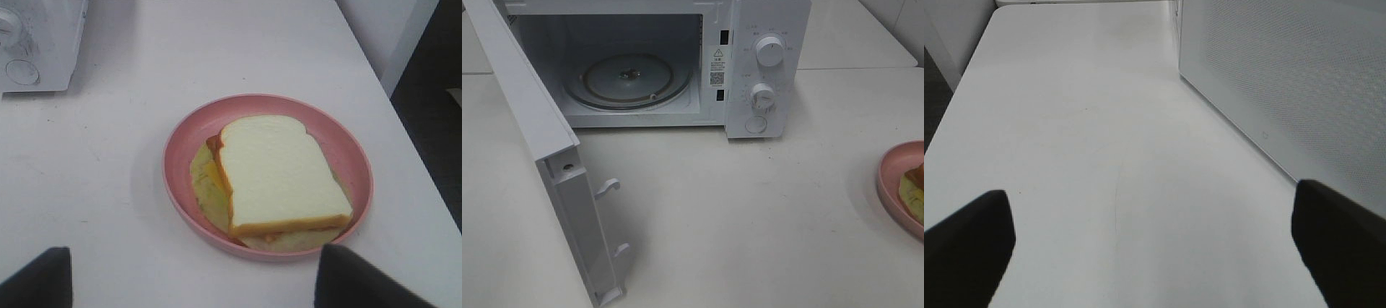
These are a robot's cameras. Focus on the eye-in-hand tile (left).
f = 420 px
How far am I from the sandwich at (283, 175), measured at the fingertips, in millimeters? That's about 279mm.
